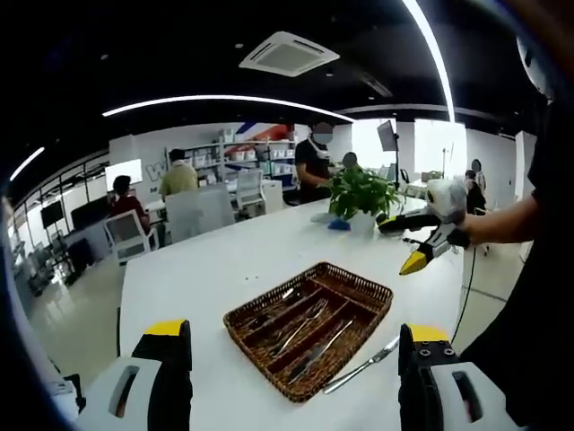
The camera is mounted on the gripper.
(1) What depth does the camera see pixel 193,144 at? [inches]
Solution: 157 inches.
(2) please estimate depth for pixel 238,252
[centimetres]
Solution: 78 centimetres.
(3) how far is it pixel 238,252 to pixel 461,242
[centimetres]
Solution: 77 centimetres.
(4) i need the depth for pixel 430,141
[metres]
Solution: 3.51 metres.
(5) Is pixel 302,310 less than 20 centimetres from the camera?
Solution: Nope.
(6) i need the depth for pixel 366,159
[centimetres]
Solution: 508 centimetres.
